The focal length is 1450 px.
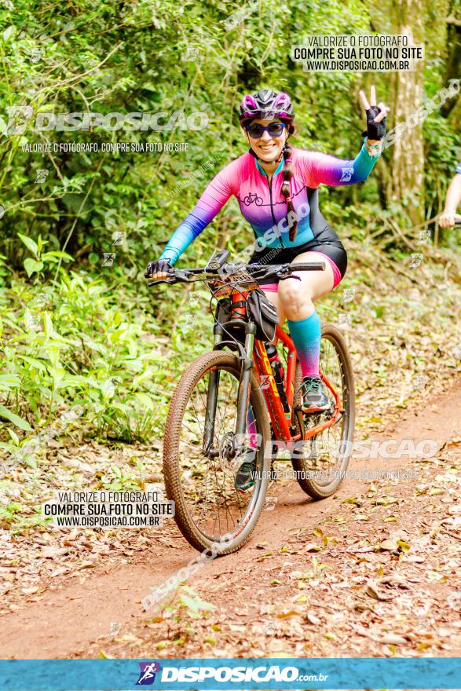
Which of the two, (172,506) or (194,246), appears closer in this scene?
(172,506)

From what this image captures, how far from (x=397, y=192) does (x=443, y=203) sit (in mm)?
1137

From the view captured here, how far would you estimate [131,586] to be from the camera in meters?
7.50

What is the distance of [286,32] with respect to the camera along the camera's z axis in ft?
57.1

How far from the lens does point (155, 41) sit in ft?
47.9

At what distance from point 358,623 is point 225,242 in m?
12.1

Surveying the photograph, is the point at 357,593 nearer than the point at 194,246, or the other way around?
the point at 357,593

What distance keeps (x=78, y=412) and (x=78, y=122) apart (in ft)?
13.1

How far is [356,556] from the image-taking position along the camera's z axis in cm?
741

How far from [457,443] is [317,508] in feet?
7.36

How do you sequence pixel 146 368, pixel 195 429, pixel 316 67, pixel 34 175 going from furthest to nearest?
pixel 316 67, pixel 34 175, pixel 146 368, pixel 195 429

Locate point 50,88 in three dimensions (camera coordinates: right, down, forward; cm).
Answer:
(-154, -220, 1243)

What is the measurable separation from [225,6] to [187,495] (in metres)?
6.94

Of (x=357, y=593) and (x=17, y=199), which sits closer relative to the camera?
(x=357, y=593)

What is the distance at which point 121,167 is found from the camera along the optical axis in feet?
50.8

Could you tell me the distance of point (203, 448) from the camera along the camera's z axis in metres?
7.71

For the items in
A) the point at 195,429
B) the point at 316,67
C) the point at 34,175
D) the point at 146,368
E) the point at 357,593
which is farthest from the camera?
the point at 316,67

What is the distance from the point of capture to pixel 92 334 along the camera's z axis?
500 inches

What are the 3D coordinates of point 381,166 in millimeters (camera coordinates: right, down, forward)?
(2500, -2963, 24062)

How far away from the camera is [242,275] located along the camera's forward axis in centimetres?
788

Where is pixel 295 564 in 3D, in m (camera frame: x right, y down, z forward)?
(0.33, 1.12, 7.41)

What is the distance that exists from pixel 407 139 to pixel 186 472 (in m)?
14.1

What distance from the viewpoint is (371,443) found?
12531 millimetres
